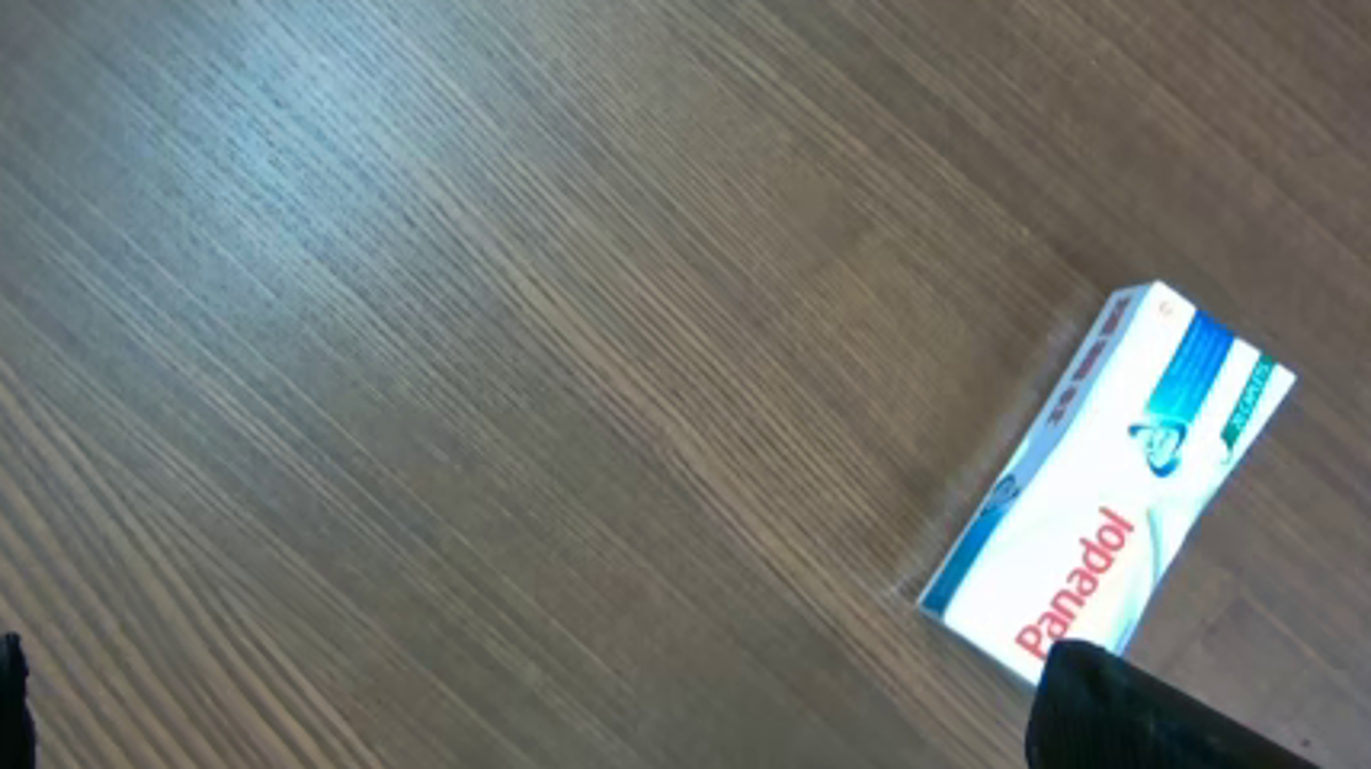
If you measured the white Panadol box at (1170, 389) with a tape, what would you get along its longest side? I need it in centimeters. 11.9 cm
